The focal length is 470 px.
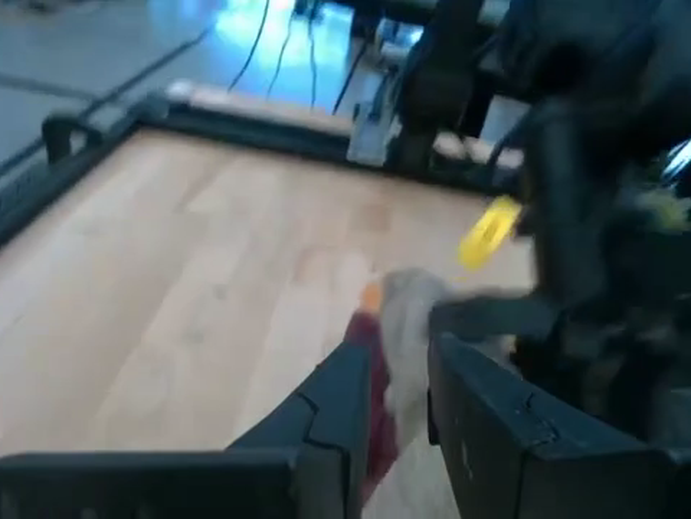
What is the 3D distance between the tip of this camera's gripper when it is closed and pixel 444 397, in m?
0.021

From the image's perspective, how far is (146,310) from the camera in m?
0.388

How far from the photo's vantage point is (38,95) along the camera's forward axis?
2.479 m

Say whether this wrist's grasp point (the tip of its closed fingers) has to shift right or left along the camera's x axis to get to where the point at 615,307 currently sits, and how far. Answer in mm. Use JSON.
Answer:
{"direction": "right", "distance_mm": 114}

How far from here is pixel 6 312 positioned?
36.6cm

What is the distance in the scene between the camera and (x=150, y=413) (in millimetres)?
319

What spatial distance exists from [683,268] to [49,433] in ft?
1.215

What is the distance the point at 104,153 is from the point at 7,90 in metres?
2.569

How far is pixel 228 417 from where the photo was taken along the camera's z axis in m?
0.326

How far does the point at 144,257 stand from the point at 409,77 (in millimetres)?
357

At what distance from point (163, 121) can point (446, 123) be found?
0.369m

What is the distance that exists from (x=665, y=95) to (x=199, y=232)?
1.323 ft

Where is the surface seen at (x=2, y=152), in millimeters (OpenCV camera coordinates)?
(-1498, -468, 2039)

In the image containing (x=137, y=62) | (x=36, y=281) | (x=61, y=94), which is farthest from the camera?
(x=137, y=62)

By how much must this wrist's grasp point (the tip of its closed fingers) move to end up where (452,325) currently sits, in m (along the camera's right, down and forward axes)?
(0.032, 0.006, 0.080)

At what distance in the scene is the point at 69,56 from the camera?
292.7cm

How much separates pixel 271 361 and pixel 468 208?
1.118ft

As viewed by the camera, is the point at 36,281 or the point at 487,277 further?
the point at 487,277

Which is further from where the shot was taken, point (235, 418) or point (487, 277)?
point (487, 277)

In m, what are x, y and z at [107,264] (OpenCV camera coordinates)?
(-0.215, 0.005, 0.421)

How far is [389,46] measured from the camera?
0.566 m

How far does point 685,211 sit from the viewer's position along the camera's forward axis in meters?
0.523

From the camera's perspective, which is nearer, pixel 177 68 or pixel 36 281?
pixel 36 281

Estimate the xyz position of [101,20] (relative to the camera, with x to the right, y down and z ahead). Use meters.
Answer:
(-1.821, -1.778, 3.489)

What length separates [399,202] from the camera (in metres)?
0.574

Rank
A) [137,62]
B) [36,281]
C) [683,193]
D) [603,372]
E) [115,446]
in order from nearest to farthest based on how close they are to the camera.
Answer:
[603,372] → [115,446] → [36,281] → [683,193] → [137,62]

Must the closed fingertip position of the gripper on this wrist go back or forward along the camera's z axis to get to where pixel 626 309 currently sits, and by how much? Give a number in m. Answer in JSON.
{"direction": "forward", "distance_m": 0.106}
